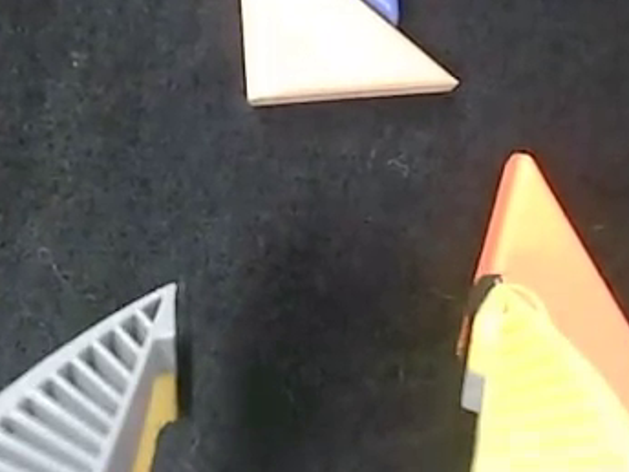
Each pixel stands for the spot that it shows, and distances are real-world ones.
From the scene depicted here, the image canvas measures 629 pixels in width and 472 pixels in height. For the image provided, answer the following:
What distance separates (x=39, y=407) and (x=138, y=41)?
0.236ft

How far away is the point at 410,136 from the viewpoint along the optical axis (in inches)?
5.72

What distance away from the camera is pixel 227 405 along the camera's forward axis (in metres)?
0.144

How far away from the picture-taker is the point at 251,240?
0.144 meters

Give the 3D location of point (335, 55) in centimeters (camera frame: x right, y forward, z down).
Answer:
(0.4, 14.0, -3.0)

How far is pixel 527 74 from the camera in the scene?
0.480 ft

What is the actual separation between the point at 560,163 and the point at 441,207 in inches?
0.84

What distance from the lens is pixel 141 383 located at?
0.347 feet

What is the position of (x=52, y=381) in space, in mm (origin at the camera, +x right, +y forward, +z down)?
(-32, 101, 18)

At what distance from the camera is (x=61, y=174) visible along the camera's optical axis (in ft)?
0.470

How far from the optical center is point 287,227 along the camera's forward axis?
0.144 metres

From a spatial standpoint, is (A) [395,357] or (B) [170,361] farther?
(A) [395,357]

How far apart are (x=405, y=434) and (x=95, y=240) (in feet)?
0.205

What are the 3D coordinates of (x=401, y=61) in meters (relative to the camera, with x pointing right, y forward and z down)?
(0.015, 0.141, -0.029)

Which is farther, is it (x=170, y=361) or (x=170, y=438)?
(x=170, y=438)

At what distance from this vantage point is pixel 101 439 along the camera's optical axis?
9.4 centimetres

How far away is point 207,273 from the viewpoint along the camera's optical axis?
0.144m

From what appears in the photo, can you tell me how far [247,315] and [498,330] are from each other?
4.4 centimetres

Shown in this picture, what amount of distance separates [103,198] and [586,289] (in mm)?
82

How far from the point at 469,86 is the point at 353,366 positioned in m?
0.052

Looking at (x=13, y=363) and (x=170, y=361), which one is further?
(x=13, y=363)
